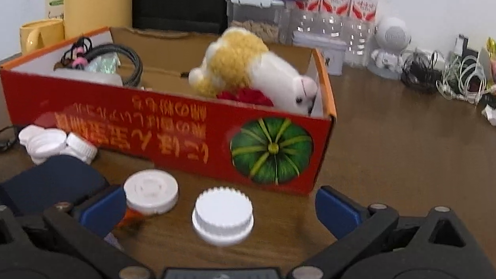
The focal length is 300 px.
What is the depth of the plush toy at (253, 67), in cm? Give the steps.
Actual size ≈ 10.7 cm
Opposite edges: (204, 58), (311, 78)
Apparent size = √((311 − 204)² + (78 − 58)²) = 109 px
Depth = focal length × actual size / apparent size = 300 × 10.7 / 109 = 29.4 cm
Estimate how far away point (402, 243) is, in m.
0.076
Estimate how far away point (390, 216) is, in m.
0.079
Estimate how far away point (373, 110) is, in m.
0.388
